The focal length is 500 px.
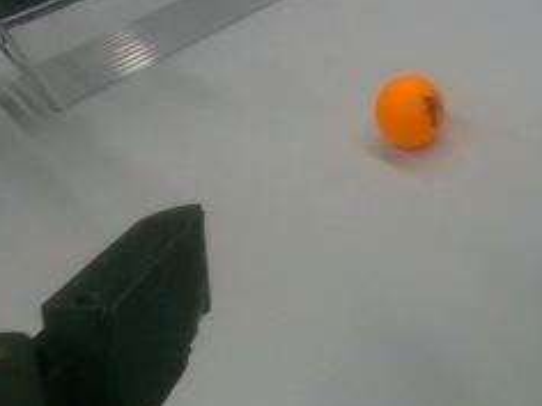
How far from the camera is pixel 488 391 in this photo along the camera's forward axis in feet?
0.606

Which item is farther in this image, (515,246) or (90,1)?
(90,1)

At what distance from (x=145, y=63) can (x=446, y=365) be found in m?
0.342

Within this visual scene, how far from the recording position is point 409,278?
0.752 feet

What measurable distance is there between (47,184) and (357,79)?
21.7 cm

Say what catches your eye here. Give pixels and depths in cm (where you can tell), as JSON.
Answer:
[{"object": "clear tray", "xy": [134, 17]}, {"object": "ball", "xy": [412, 111], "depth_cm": 26.4}]

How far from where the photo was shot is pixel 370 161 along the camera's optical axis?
0.291 meters

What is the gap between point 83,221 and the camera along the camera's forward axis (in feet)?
1.016

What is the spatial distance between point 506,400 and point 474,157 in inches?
5.56

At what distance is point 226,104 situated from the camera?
36.6cm

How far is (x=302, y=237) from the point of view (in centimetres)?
26.2

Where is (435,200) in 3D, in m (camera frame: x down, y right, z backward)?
(-0.001, 0.088, -0.258)

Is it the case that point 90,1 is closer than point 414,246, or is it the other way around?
point 414,246

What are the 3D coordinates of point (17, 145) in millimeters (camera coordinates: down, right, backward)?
(-41, -176, -385)

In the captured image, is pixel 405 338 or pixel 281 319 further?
pixel 281 319

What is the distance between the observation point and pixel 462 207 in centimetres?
25.0

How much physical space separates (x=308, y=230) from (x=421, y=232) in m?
0.059

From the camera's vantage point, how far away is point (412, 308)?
0.218m
